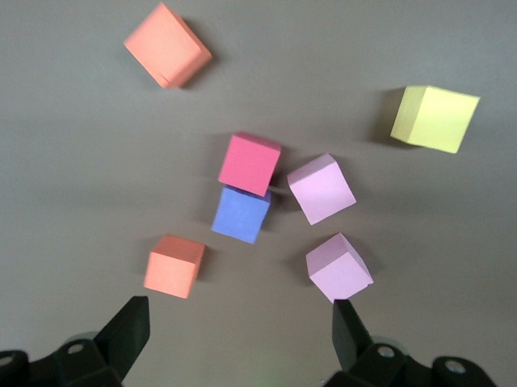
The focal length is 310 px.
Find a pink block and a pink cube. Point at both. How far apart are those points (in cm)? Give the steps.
Pink block: pixel (320, 189), depth ≈ 38.6 cm
Pink cube: pixel (252, 156), depth ≈ 37.7 cm
Gap in the image plane ≈ 9.2 cm
Depth gap = 38.6 − 37.7 = 0.9 cm
Straight-line distance = √(gap in the image plane² + depth gap²) = √(9.2² + 0.9²) = 9.2 cm
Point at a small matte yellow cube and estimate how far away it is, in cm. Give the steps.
Pixel: (433, 118)
Edges: (428, 147), (441, 89)
Apparent size = √((441 − 428)² + (147 − 89)²) = 59 px
Real size ≈ 6.5 cm
Distance from the camera = focal length × real size ÷ apparent size = 310 × 6.5 ÷ 59 = 34.2 cm
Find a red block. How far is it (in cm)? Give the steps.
Pixel: (174, 260)
Edges: (165, 293), (181, 238)
Apparent size = √((181 − 165)² + (293 − 238)²) = 57 px
Real size ≈ 8.1 cm
Distance from the camera = focal length × real size ÷ apparent size = 310 × 8.1 ÷ 57 = 44.1 cm
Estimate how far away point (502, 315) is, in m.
0.492
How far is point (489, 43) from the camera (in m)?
0.379
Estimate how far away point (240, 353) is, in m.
0.544
